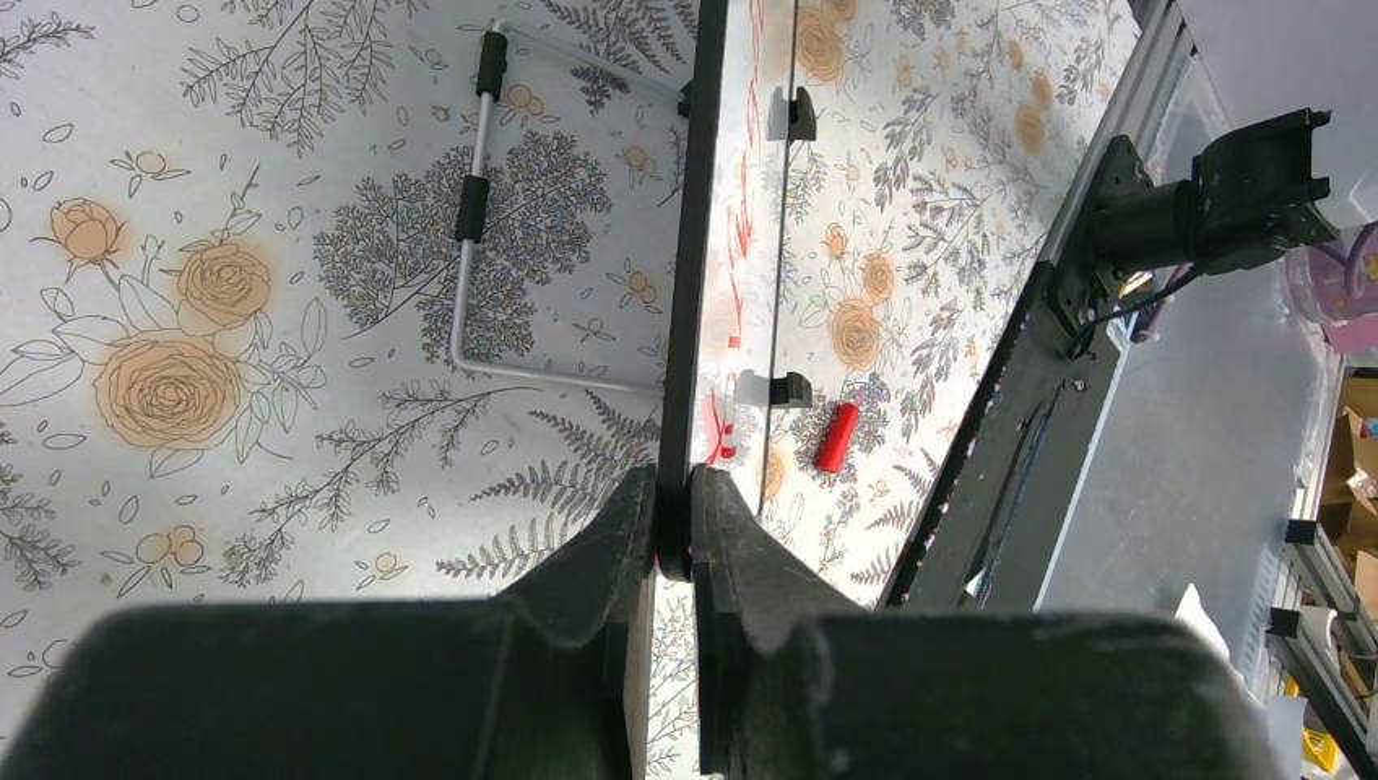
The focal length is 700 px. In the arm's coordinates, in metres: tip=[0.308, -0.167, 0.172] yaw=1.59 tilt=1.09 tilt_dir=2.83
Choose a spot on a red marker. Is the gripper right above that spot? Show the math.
Red marker: at (829, 462)
Where the gripper would land: (475, 482)
Error right in the picture: about 0.191 m
Error up in the picture: about 0.011 m
Picture right, in the arm's axes = (cos(yaw), sin(yaw)) = (cos(1.59), sin(1.59)) = (-0.019, 1.000)
Picture up, in the arm's axes = (-sin(yaw), cos(yaw)) = (-1.000, -0.019)
Move = error right * picture right + error up * picture up = 0.191 * (-0.019, 1.000) + 0.011 * (-1.000, -0.019) = (-0.015, 0.191) m
Target = tip + move = (0.308, -0.167) + (-0.015, 0.191) = (0.293, 0.024) m
Distance to move = sqrt((-0.015)^2 + 0.191^2) = 0.192 m
Lined up (within 0.02 m)? 0.192 >= 0.02, so no
